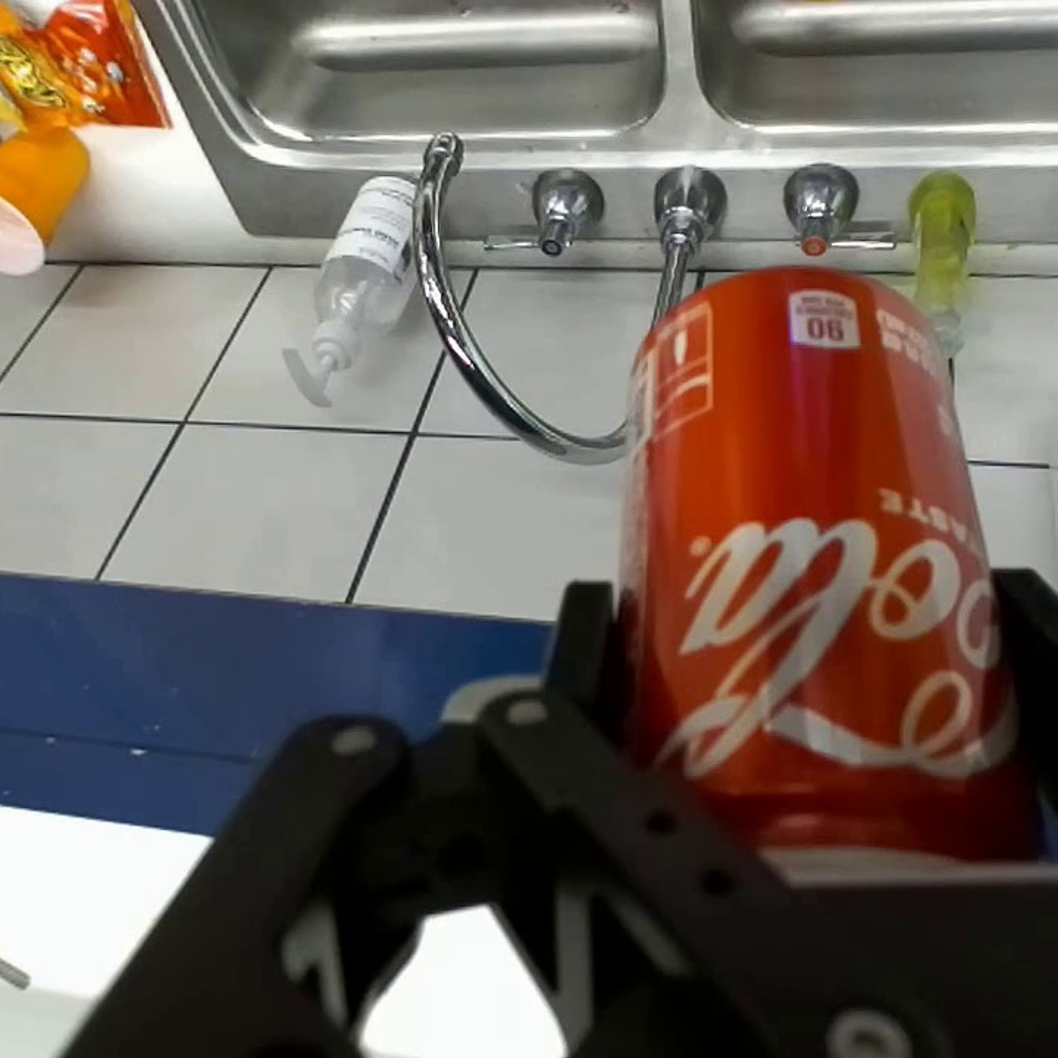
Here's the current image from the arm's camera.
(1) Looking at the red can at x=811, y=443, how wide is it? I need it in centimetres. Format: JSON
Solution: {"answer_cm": 5.2}
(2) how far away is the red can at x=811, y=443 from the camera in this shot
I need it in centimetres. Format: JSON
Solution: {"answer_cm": 14.8}
